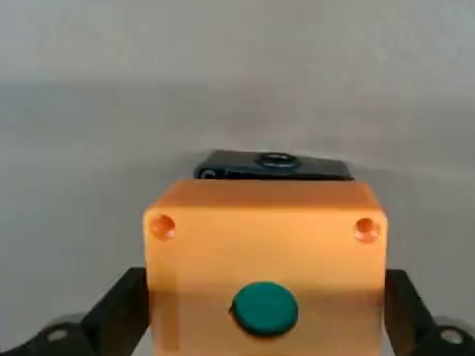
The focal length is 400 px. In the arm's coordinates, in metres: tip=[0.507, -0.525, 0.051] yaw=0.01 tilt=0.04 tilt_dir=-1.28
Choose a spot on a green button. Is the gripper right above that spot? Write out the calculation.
Green button: at (266, 308)
Spot straight below the gripper: (270, 275)
Offset right in the picture ≈ 0.000 m
Offset up in the picture ≈ 0.002 m
Picture right, in the arm's axes = (cos(yaw), sin(yaw)) = (cos(0.01), sin(0.01)) = (1.000, 0.010)
Picture up, in the arm's axes = (-sin(yaw), cos(yaw)) = (-0.010, 1.000)
Move = offset right × picture right + offset up × picture up = 0.000 × (1.000, 0.010) + 0.002 × (-0.010, 1.000) = (0.000, 0.002) m
New position = tip + move = (0.507, -0.525) + (0.000, 0.002) = (0.507, -0.523) m
Distance to move = √(0.000² + 0.002²) = 0.002 m
Lined up (within 0.02 m)? 0.002 < 0.02, so yes
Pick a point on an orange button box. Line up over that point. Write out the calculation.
Orange button box: at (264, 223)
Spot straight below the gripper: (270, 275)
Offset right in the picture ≈ 0.000 m
Offset up in the picture ≈ 0.030 m
Picture right, in the arm's axes = (cos(yaw), sin(yaw)) = (cos(0.01), sin(0.01)) = (1.000, 0.010)
Picture up, in the arm's axes = (-sin(yaw), cos(yaw)) = (-0.010, 1.000)
Move = offset right × picture right + offset up × picture up = 0.000 × (1.000, 0.010) + 0.030 × (-0.010, 1.000) = (0.000, 0.030) m
New position = tip + move = (0.507, -0.525) + (0.000, 0.030) = (0.507, -0.495) m
Distance to move = √(0.000² + 0.030²) = 0.030 m
Already lined up (within 0.02 m)? 0.030 ≥ 0.02, so no
